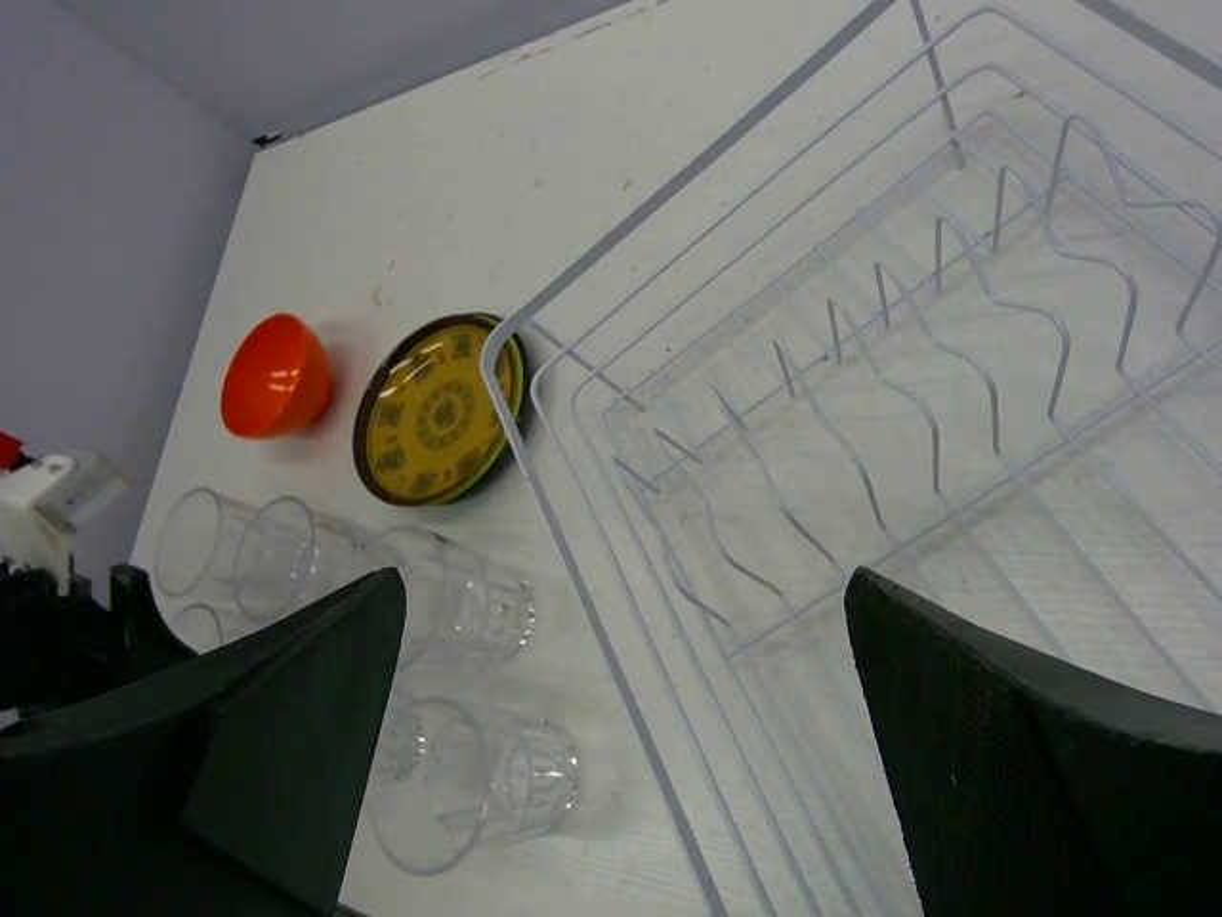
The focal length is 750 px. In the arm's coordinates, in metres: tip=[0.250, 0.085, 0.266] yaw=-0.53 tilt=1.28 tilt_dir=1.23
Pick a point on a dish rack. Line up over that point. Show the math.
Dish rack: at (923, 362)
Spot straight below the gripper: (911, 666)
Error right in the image ≈ 0.025 m
Error up in the image ≈ 0.155 m
Image right, in the arm's axes = (cos(yaw), sin(yaw)) = (cos(-0.53), sin(-0.53)) = (0.863, -0.506)
Image up, in the arm's axes = (-sin(yaw), cos(yaw)) = (0.506, 0.863)
Move = error right · image right + error up · image up = 0.025 · (0.863, -0.506) + 0.155 · (0.506, 0.863) = (0.100, 0.121) m
Goal = tip + move = (0.250, 0.085) + (0.100, 0.121) = (0.350, 0.206) m
Length of the move = √(0.100² + 0.121²) = 0.157 m
Already lined up (within 0.02 m)? 0.157 ≥ 0.02, so no
